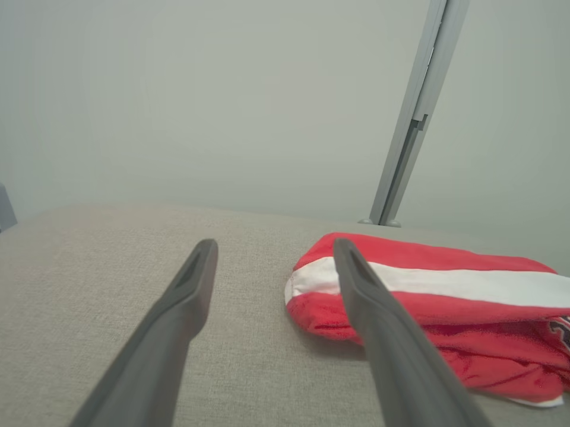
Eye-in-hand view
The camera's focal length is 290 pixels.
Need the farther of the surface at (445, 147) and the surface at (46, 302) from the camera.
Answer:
The surface at (445, 147).
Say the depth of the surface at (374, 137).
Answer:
Approximately 0.663 metres.
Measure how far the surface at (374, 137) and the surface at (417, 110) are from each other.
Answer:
Approximately 0.106 metres.
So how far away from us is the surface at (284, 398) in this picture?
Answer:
Approximately 0.180 metres.
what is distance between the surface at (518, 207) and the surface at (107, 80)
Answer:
Approximately 1.002 metres.
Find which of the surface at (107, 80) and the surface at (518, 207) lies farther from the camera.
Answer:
The surface at (518, 207).
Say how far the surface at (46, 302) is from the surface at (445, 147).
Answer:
Approximately 0.754 metres.
